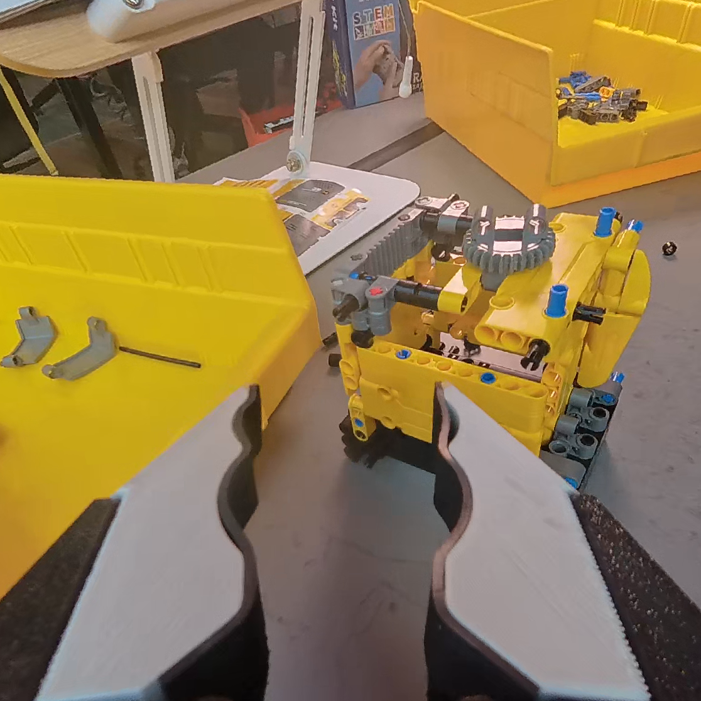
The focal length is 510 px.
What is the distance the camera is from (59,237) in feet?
1.012

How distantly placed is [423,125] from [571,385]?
18.31 inches

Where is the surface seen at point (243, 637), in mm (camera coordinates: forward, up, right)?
(64, -40, -15)

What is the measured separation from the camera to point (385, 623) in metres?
0.175

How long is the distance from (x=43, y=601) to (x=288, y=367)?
0.591 feet

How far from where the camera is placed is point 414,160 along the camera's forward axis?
52.5 cm

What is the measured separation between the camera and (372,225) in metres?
0.424

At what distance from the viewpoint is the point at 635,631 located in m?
0.063

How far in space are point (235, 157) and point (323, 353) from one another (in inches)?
14.80

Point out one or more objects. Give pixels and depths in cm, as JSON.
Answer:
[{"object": "yellow brick model", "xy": [484, 333], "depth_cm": 15.6}, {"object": "white stand", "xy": [308, 98], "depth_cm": 45.1}]

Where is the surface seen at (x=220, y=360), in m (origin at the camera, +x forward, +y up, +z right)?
(0.307, -0.009, -0.077)

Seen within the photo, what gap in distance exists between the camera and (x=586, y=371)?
0.203 metres

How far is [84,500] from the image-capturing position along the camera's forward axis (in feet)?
0.787

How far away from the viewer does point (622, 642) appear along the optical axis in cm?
6.2
